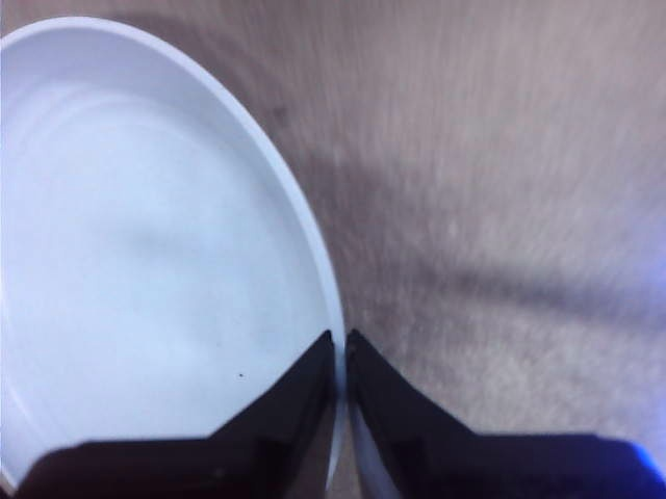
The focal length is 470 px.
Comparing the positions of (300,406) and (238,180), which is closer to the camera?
(300,406)

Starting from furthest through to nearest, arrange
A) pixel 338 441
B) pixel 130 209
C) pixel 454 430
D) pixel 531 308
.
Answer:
pixel 130 209, pixel 531 308, pixel 338 441, pixel 454 430

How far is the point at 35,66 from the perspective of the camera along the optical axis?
162 millimetres

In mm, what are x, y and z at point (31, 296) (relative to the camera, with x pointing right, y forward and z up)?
(-130, 201, -20)

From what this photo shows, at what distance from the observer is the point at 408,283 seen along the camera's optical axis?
16.0 centimetres

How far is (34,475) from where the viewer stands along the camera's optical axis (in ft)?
0.175

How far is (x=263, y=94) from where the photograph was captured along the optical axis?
0.166m

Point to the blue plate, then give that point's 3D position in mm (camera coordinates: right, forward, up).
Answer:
(136,261), at (-77, 180, -4)

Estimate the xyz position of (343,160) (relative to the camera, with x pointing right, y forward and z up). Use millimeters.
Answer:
(1, 160, 30)

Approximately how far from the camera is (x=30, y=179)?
18.5 centimetres

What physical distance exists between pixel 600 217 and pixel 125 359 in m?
0.177

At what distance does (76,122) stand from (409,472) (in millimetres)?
169

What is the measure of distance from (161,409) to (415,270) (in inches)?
4.48

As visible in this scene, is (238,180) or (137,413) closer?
(238,180)

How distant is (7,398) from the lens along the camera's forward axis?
0.686ft

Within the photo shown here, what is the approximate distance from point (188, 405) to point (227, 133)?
0.104m

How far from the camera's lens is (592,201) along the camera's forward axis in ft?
0.443

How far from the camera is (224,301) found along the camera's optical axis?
0.169 metres
